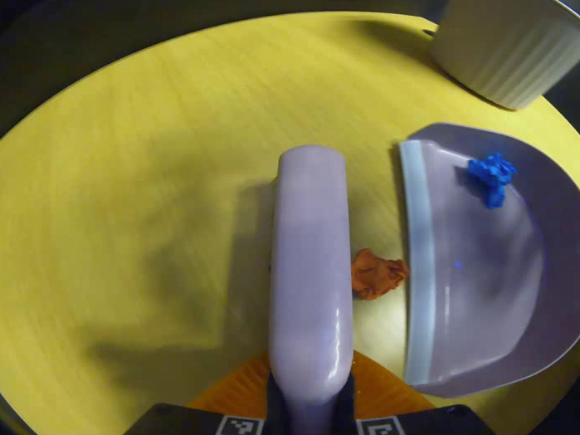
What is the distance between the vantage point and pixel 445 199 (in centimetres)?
17.4

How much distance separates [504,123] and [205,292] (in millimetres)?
354

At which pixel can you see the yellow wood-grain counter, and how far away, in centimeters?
(124, 202), 15.8 centimeters

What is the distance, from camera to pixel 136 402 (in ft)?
0.367

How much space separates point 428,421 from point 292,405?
5.9 centimetres

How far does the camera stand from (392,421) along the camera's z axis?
0.059m

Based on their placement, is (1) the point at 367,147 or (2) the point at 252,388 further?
(1) the point at 367,147

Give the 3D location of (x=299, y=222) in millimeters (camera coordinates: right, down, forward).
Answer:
(5, 2, 122)

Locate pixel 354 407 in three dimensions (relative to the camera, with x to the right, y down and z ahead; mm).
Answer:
(24, 83, 76)

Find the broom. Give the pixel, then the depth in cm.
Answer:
(312, 261), 11.4 cm

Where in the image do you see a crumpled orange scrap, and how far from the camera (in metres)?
(376, 273), 0.144 metres

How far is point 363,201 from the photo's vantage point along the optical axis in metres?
0.169

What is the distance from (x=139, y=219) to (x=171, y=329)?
81 millimetres

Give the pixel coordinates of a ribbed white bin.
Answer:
[507, 36]

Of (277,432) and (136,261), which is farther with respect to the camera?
(136,261)

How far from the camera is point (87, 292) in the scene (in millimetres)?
135

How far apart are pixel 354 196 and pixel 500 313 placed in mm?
156

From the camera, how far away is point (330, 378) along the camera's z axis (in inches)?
3.59

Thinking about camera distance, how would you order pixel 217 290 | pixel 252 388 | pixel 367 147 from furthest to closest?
pixel 367 147 → pixel 217 290 → pixel 252 388

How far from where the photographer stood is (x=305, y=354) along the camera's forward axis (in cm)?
9.6

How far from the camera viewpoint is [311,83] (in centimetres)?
20.9
